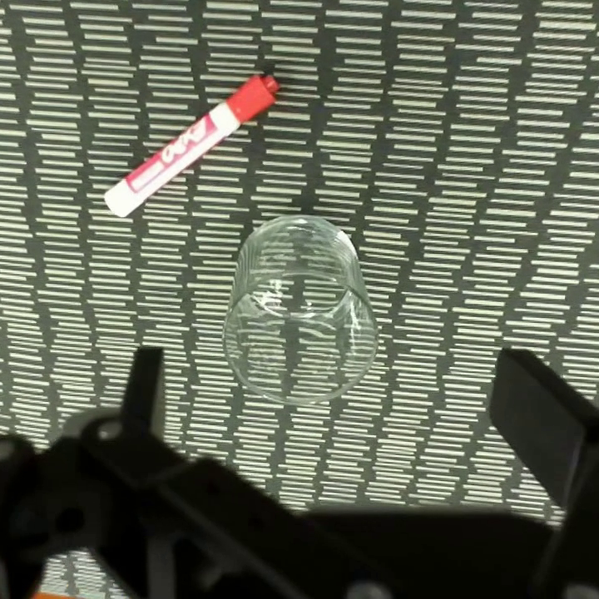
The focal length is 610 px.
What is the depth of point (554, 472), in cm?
13.3
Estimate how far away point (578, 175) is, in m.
0.35
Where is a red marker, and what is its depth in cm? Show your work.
Pixel: (250, 101)
Opposite edges: (110, 209), (275, 79)
Size in pixels = √((275 - 110)² + (209 - 79)²) = 210 px
Physical size ≈ 12.0 cm
Distance from the camera = focal length × physical size / size in pixels = 610 × 12.0 / 210 = 34.9 cm
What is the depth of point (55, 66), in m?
0.35
